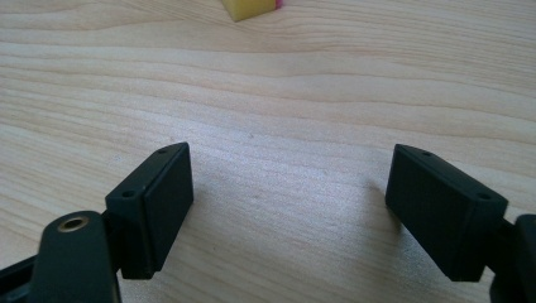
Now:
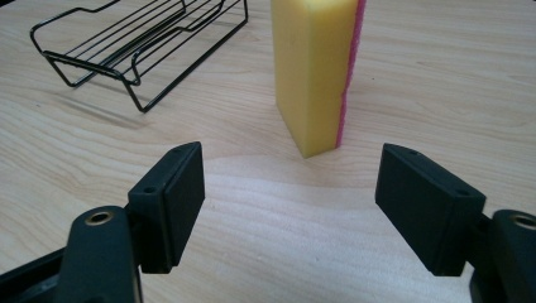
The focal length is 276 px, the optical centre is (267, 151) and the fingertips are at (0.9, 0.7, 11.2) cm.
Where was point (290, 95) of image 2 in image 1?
out of view
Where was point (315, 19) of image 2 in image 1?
out of view
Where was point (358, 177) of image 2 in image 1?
[305, 40]
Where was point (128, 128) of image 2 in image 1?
out of view
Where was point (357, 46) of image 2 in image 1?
out of view
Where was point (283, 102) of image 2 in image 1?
out of view
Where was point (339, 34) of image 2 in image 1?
out of view
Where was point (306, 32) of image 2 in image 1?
out of view
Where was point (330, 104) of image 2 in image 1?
out of view
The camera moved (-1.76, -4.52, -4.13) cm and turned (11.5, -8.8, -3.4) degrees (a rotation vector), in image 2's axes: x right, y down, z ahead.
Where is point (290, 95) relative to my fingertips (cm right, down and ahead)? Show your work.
Same point in image 1: out of view, so can't triangulate
Depth ≈ 19.4 cm
Right of the camera = (x - centre x) × depth / focal length = (290 - 267) × 19.4 / 276 = 1.6 cm
Down from the camera = (y - centre y) × depth / focal length = (95 - 151) × 19.4 / 276 = -3.9 cm
Offset = (right, down, depth) - fingertips = (1.6, -3.9, 19.4) - (0.9, 0.7, 11.2) = (0.7, -4.6, 8.2) cm
Between the fingers? no
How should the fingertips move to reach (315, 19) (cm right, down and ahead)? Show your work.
Same point in image 1: out of view, so can't triangulate
Depth ≈ 13.0 cm
Right of the camera = (x - centre x) × depth / focal length = (315 - 267) × 13.0 / 276 = 2.3 cm
Down from the camera = (y - centre y) × depth / focal length = (19 - 151) × 13.0 / 276 = -6.2 cm
Offset = (right, down, depth) - fingertips = (2.3, -6.2, 13.0) - (0.9, 0.7, 11.2) = (1.4, -6.9, 1.8) cm
Between the fingers? no
